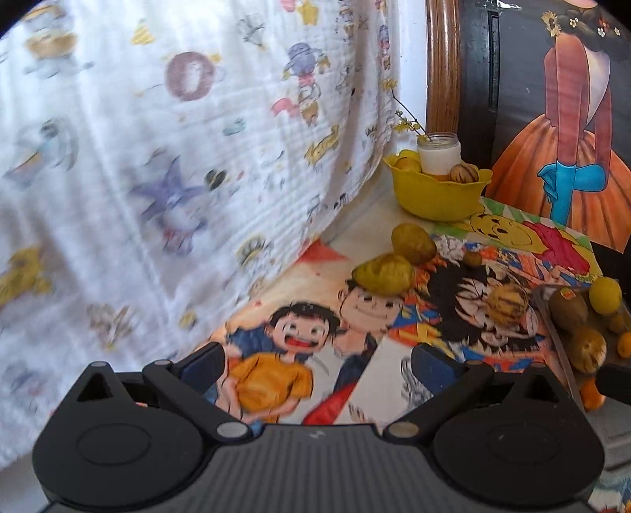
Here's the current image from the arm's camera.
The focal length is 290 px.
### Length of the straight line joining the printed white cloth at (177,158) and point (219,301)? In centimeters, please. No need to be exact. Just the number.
12

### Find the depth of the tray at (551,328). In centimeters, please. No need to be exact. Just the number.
27

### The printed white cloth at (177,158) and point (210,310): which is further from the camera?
point (210,310)

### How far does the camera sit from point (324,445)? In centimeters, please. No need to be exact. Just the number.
5

